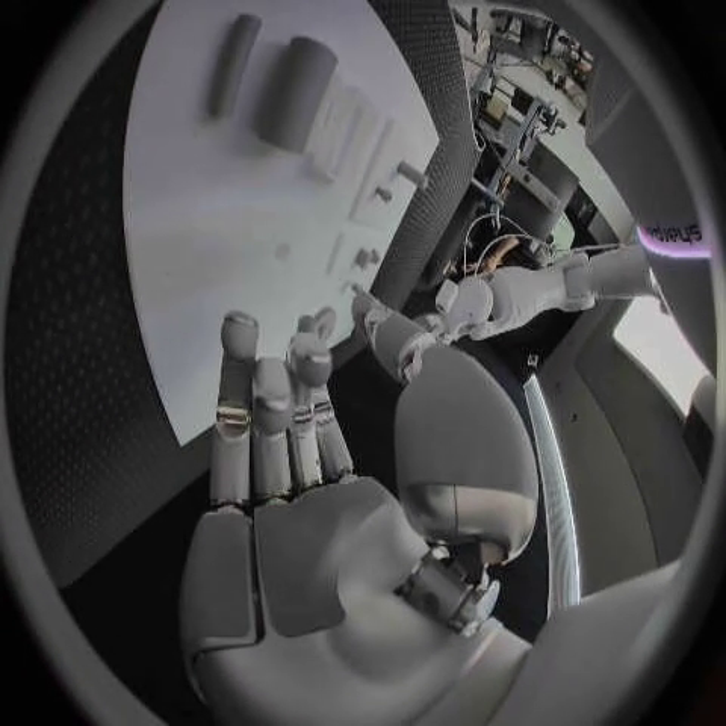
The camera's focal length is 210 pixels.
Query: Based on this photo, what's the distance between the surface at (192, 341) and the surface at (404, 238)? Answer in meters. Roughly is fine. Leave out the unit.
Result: 0.43
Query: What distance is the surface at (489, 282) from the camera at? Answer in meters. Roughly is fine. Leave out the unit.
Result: 0.38
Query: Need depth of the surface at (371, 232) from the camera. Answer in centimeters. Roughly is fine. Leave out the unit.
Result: 28
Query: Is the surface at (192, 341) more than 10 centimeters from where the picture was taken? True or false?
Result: True
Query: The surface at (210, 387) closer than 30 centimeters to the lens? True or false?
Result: True
